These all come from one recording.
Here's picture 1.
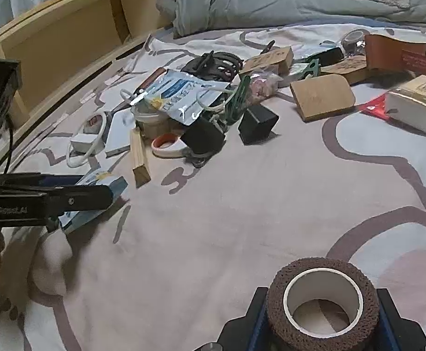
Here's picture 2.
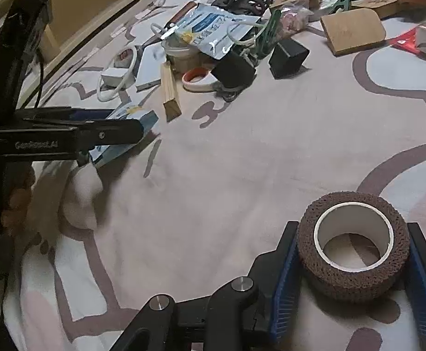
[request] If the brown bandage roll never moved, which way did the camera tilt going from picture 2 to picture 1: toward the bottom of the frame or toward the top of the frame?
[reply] toward the top of the frame
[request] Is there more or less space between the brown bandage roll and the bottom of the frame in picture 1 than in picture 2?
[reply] less
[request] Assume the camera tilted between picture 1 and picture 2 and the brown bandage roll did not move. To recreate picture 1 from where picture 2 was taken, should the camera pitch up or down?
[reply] up
